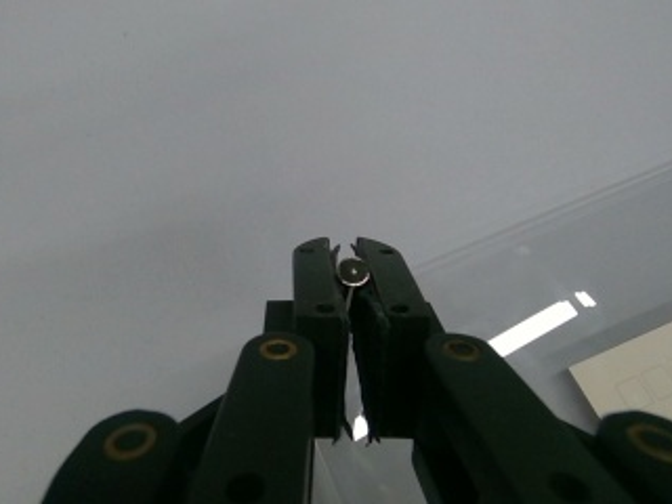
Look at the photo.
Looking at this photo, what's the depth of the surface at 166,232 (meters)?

0.150

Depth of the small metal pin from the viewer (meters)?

0.096

